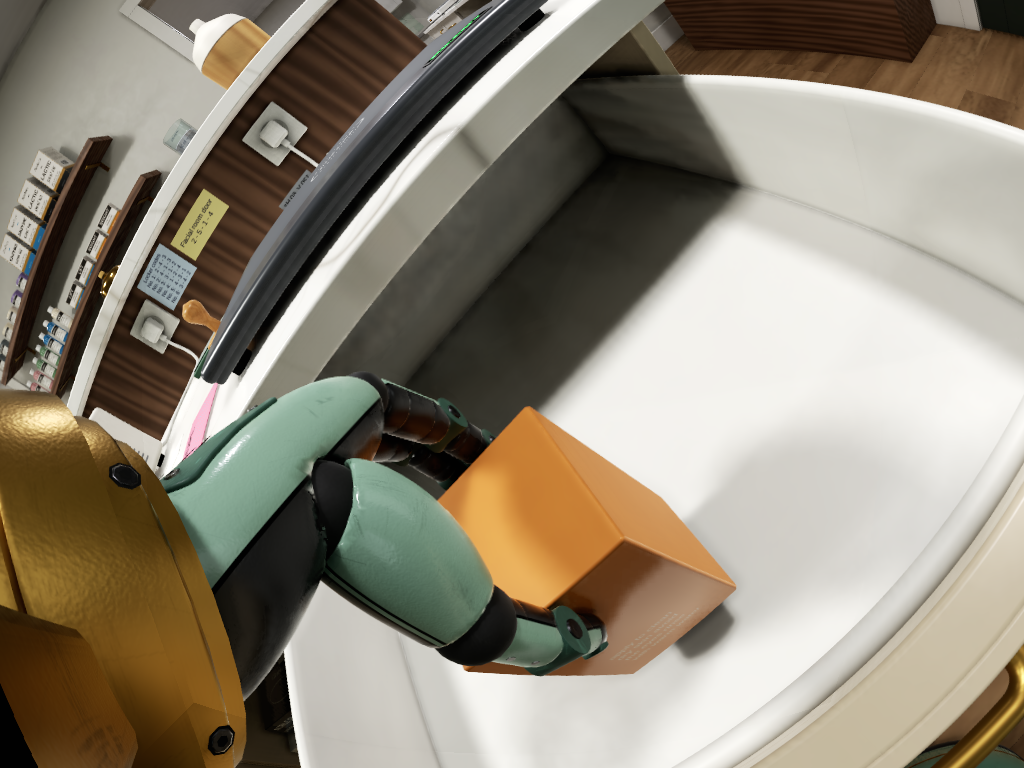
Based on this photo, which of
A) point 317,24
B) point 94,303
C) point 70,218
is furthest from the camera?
point 94,303

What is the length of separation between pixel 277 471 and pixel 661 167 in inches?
16.69

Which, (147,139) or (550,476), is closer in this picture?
(550,476)

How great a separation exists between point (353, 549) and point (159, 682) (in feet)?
0.143

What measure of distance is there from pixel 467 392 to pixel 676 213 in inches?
9.35

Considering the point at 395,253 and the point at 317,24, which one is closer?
the point at 395,253

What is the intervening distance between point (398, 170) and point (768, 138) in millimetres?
233

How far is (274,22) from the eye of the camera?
3.873 metres

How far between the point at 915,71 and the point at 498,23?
1.728 metres

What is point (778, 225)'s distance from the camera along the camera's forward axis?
0.271 metres

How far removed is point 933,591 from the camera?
74 millimetres

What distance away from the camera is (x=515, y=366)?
393 mm

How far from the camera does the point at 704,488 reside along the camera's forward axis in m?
0.232

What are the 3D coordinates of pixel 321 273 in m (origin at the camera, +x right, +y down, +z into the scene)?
(-0.117, -0.068, 0.268)

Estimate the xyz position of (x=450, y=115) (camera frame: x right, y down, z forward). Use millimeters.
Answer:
(-38, -166, 257)

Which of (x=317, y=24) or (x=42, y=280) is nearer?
(x=317, y=24)

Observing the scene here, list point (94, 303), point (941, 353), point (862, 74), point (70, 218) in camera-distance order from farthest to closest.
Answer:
point (94, 303)
point (70, 218)
point (862, 74)
point (941, 353)

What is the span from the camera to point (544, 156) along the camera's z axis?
0.437m

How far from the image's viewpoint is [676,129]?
313 mm

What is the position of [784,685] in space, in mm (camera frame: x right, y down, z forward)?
(120, 133, 153)

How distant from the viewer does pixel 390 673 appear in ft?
0.946

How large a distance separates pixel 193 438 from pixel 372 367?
0.202m

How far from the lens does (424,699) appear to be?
28.1 centimetres
